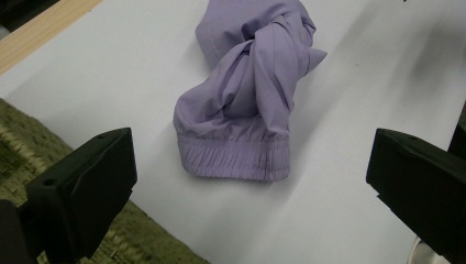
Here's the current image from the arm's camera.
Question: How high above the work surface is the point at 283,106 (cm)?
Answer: 6.5 cm

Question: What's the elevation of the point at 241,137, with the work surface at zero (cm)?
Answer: 2.7 cm

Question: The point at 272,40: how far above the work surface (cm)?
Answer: 9.4 cm

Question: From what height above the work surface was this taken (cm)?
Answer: 23.5 cm

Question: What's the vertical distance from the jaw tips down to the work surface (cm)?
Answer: 13.3 cm

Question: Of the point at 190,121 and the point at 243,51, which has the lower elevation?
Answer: The point at 190,121

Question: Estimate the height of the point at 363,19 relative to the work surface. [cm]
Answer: 0.0 cm

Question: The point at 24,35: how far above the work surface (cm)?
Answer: 0.0 cm

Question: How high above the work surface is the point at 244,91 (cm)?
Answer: 6.6 cm

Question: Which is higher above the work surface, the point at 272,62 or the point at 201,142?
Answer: The point at 272,62

